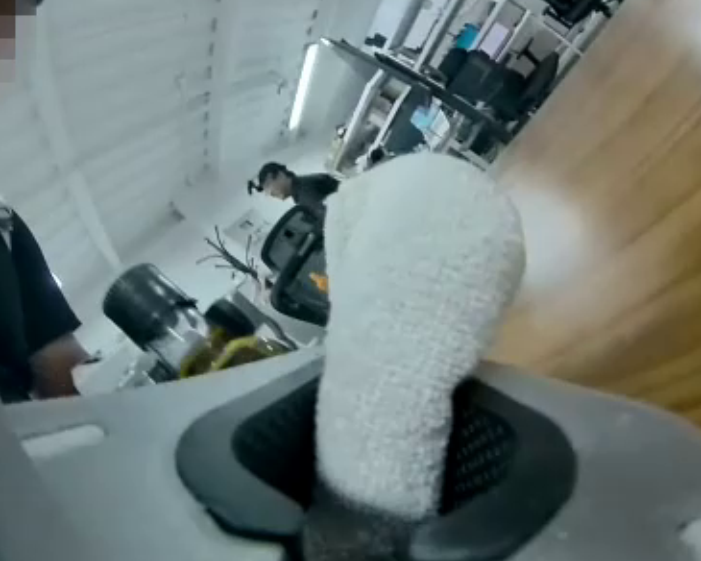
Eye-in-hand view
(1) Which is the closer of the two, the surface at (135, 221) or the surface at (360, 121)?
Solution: the surface at (135, 221)
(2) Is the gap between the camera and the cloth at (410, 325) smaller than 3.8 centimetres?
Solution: no
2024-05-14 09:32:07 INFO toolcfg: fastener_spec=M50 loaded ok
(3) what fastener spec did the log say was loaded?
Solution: M50
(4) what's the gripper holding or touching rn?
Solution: a white textured cloth
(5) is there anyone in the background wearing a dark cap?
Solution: Yes, someone in a dark cap is visible in the background.
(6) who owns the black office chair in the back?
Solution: can't tell from the photo
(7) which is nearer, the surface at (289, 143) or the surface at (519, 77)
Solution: the surface at (519, 77)
